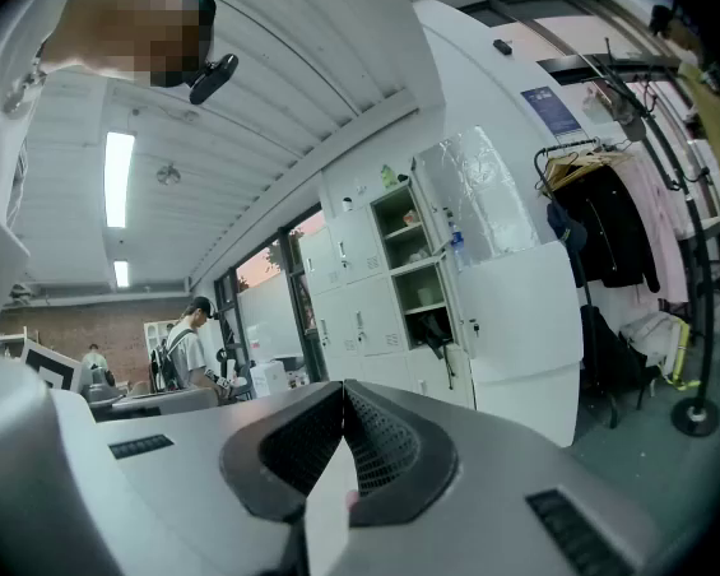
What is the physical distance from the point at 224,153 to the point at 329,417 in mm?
2174

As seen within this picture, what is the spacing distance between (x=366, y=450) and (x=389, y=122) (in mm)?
2027

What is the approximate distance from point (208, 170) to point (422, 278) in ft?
7.13

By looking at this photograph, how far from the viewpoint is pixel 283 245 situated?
240.9 centimetres

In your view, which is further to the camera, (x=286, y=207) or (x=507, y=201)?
(x=286, y=207)

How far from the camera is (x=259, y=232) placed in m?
2.43

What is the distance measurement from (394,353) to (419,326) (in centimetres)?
20.6

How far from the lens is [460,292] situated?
2.197 feet

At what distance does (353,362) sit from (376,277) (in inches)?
21.71

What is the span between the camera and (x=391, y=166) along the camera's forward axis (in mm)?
1447

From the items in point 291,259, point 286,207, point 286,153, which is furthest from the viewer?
point 291,259

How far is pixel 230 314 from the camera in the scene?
10.925 feet

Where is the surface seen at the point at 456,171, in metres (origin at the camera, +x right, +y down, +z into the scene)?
(0.495, -0.581, 0.837)

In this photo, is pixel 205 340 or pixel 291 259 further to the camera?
pixel 205 340

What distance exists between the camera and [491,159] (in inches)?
29.32

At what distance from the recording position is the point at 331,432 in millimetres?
91

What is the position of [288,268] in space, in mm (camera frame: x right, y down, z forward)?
(-915, -255, 2363)

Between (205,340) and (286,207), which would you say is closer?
(286,207)

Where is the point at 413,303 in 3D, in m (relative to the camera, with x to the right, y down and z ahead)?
(0.310, 0.092, 1.103)

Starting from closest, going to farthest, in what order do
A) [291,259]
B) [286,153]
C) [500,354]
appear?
[500,354] < [286,153] < [291,259]

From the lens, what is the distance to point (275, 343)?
258.4 cm

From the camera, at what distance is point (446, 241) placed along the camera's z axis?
2.347ft

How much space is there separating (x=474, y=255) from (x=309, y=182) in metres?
1.78
